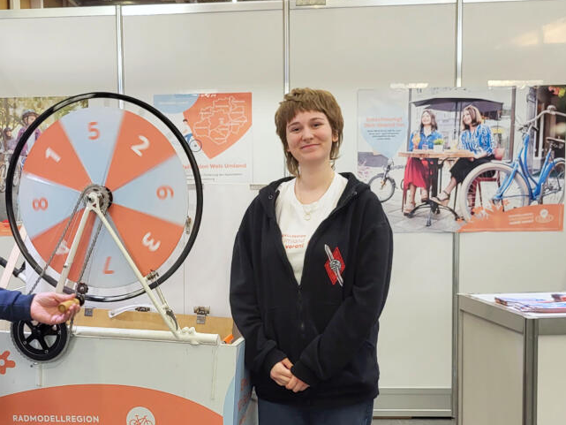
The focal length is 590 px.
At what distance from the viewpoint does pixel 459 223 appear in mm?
3522

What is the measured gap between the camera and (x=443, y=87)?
3.51 metres

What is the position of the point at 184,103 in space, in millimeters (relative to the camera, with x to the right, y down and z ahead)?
(-574, -629, 3428)

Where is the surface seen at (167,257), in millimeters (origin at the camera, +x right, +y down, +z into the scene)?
(-334, 130, 1669)

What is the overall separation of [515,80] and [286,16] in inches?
52.6

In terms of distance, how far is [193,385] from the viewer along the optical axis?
159 centimetres

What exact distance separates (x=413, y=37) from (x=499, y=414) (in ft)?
7.70

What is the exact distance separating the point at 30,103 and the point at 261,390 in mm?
2581

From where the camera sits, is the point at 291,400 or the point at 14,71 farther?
the point at 14,71

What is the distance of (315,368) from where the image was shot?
1.49m

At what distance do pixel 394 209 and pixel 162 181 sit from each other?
2.09 m

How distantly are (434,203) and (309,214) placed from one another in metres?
2.03

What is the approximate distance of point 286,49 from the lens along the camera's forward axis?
3.45 meters

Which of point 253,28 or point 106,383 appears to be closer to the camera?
point 106,383

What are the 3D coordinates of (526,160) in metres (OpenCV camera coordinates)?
(1.35, -0.29, 3.53)

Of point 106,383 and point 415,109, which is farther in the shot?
point 415,109

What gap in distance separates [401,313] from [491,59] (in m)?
1.51

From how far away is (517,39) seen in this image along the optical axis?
11.6 ft

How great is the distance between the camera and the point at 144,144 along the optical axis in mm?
1648

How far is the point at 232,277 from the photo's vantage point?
5.55 ft

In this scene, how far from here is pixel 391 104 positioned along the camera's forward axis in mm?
3498
